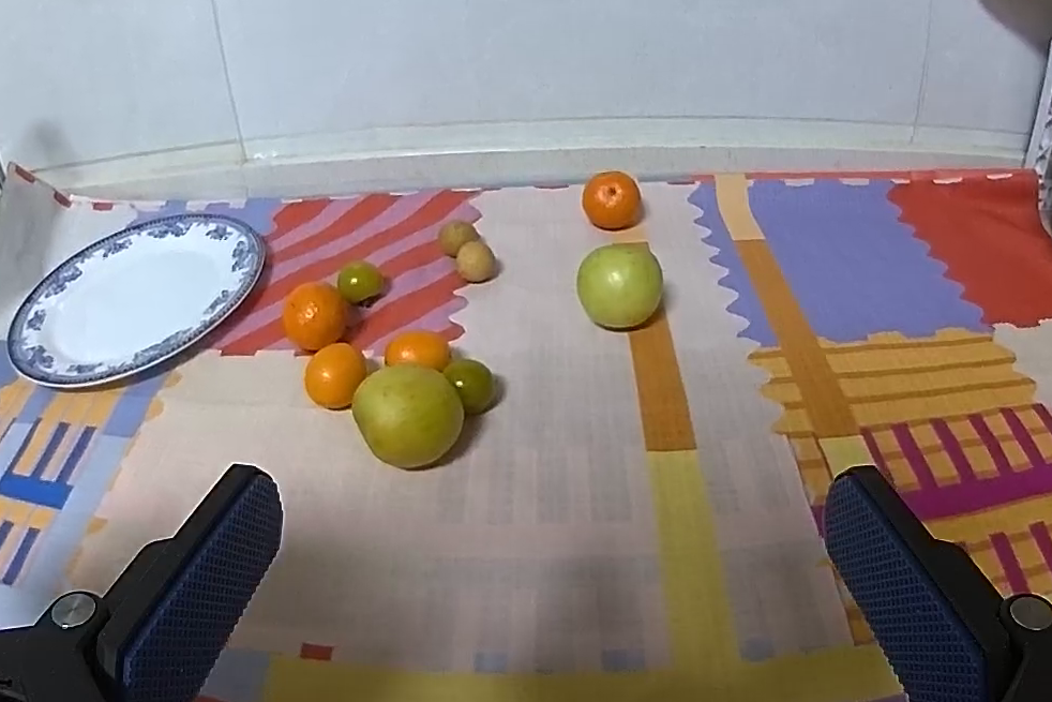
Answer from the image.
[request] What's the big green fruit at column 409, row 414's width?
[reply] 4.8 cm
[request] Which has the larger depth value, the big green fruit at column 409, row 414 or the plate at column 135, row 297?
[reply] the plate
